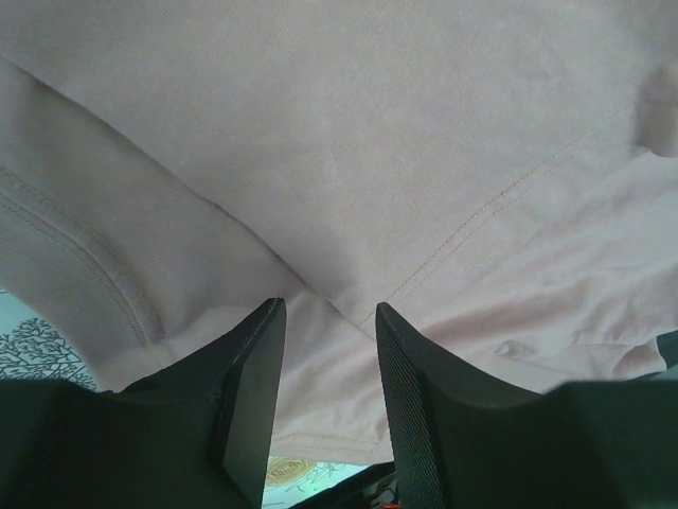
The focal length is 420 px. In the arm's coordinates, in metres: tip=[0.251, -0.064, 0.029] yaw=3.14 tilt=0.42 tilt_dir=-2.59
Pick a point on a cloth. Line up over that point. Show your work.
Cloth: at (434, 158)
Spot straight below the gripper: (311, 278)
Gap right in the image ≈ 0.048 m
Gap up in the image ≈ 0.043 m
Image right, in the arm's axes = (cos(yaw), sin(yaw)) = (cos(3.14), sin(3.14)) = (-1.000, 0.002)
Image up, in the arm's axes = (-sin(yaw), cos(yaw)) = (-0.002, -1.000)
Move = gap right × image right + gap up × image up = 0.048 × (-1.000, 0.002) + 0.043 × (-0.002, -1.000) = (-0.048, -0.043) m
Target = tip + move = (0.251, -0.064) + (-0.048, -0.043) = (0.203, -0.107) m
Length of the move = √((-0.048)² + (-0.043)²) = 0.064 m
Lined up to begin with (within 0.02 m)? 0.064 ≥ 0.02, so no
